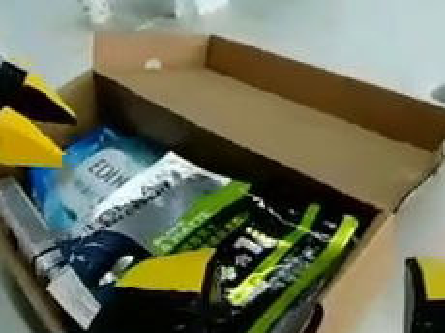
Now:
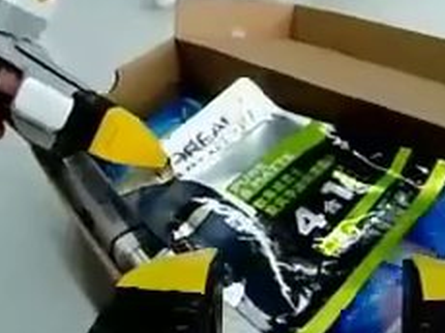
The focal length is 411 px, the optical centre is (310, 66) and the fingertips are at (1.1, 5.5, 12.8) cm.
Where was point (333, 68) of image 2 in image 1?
[239, 103]
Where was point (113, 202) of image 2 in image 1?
[33, 224]
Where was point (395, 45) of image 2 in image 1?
[301, 80]
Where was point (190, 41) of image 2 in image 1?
[105, 75]
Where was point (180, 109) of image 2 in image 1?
[98, 137]
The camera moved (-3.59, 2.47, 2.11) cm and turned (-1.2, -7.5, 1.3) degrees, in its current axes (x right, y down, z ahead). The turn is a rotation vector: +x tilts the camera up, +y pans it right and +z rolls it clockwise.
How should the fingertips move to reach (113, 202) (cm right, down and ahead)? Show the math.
Match in image 1: (33, 224)
Lens distortion: too large to triangulate
Estimated depth ≈ 23.3 cm
Right of the camera ≈ -12.7 cm
Down from the camera ≈ 8.8 cm
Offset = (right, down, depth) − fingertips = (-12.7, 8.8, 23.3) − (1.1, 5.5, 12.8) = (-13.8, 3.3, 10.5) cm
Would closing now pinch that exact spot? no
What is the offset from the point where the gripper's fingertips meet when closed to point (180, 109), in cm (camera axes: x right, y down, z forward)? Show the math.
Match in image 1: (98, 137)
Lens distortion: too large to triangulate
Estimated depth ≈ 34.4 cm
Right of the camera ≈ -11.2 cm
Down from the camera ≈ 3.8 cm
Offset = (right, down, depth) − fingertips = (-11.2, 3.8, 34.4) − (1.1, 5.5, 12.8) = (-12.3, -1.7, 21.6) cm
Would closing now pinch that exact spot? no
